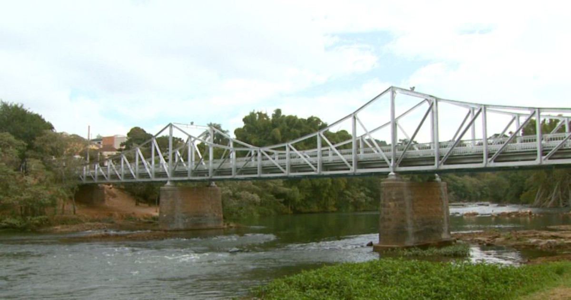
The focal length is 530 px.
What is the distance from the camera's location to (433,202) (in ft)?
129

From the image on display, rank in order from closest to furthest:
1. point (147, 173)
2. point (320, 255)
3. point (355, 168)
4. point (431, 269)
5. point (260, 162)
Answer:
point (431, 269), point (320, 255), point (355, 168), point (260, 162), point (147, 173)

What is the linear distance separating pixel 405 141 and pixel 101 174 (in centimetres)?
4985

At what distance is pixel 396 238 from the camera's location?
36438mm

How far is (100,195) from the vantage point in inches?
3140

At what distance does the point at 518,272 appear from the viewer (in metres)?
18.3

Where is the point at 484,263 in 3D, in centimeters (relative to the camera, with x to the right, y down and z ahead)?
(764, 437, 2044)

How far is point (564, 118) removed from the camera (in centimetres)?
3662

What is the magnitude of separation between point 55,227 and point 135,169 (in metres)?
16.0

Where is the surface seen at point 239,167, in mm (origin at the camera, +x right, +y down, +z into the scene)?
(-5101, 1910, 58406)

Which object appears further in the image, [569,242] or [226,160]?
[226,160]

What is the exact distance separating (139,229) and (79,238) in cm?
1084

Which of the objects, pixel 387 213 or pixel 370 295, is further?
pixel 387 213

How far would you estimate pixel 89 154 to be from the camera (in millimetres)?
79938

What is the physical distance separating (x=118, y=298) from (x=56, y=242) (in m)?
26.2

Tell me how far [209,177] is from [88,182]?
957 inches

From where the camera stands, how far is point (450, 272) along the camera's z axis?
18.3 meters

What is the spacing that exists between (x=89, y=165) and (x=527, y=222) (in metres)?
59.5

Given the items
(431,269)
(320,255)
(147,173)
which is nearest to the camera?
(431,269)

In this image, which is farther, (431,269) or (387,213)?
(387,213)

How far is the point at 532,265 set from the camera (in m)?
22.1

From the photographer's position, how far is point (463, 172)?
129ft

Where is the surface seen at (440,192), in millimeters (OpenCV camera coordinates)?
(11781, 3239, 40406)
